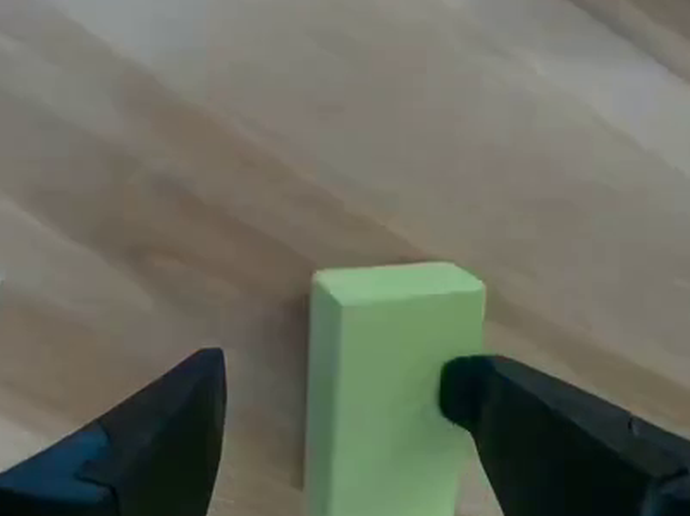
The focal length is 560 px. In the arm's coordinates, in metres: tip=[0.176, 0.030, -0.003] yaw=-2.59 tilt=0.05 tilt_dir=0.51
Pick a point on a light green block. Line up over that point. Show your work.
Light green block: at (393, 413)
Spot straight below the gripper: (356, 370)
Error right in the picture ≈ 0.007 m
Error up in the picture ≈ -0.007 m
Picture right, in the arm's axes = (cos(yaw), sin(yaw)) = (cos(-2.59), sin(-2.59)) = (-0.852, -0.524)
Picture up, in the arm's axes = (-sin(yaw), cos(yaw)) = (0.524, -0.852)
Move = error right × picture right + error up × picture up = 0.007 × (-0.852, -0.524) + (-0.007) × (0.524, -0.852) = (-0.010, 0.002) m
Goal = tip + move = (0.176, 0.030) + (-0.010, 0.002) = (0.166, 0.032) m
Length of the move = √((-0.010)² + 0.002²) = 0.010 m
Lined up already (within 0.02 m)? 0.010 < 0.02, so yes
